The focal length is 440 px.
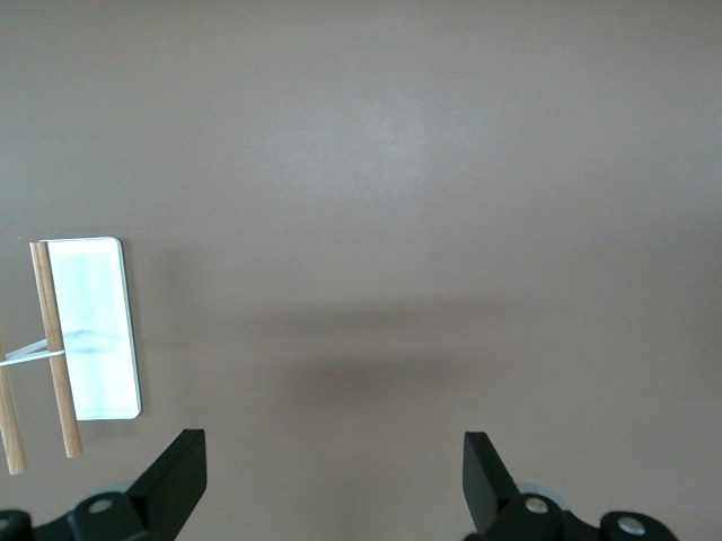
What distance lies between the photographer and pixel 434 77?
0.54 metres

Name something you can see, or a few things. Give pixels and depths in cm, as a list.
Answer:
- rack (85, 338): 58.5 cm

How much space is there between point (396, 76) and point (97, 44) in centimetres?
37.3

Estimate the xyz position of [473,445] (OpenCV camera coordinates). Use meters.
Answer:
(0.035, 0.054, 0.138)

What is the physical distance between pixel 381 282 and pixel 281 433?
0.847 ft

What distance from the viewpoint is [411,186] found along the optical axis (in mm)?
559

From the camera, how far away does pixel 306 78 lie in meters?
0.54

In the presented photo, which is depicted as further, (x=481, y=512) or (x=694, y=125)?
(x=694, y=125)

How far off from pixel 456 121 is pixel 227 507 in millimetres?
626

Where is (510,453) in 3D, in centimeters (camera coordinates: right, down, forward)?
(20.7, 25.3, 61.6)

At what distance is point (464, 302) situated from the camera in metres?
0.58

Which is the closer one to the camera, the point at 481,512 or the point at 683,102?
the point at 481,512

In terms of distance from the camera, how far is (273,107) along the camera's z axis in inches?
21.48

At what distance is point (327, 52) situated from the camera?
1.756 ft

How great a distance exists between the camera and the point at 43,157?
0.56 metres

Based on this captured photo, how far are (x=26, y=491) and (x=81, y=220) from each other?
16.21 inches

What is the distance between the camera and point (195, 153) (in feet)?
1.82
